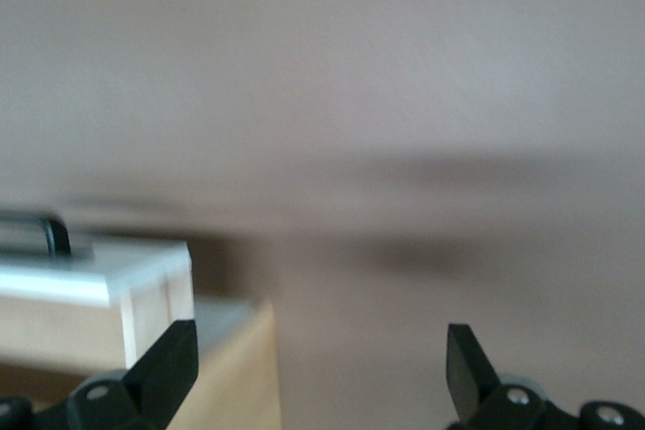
how much do we translate the arm in the plane normal to the approach direction to target the handle
I need it in centimetres. A rough figure will do. Reply in plain English.
23 centimetres to the left and 0 centimetres up, then it's aligned.

The handle — depth in centimetres? A rough figure will do. Tell me briefly.
Estimated at 34 centimetres.

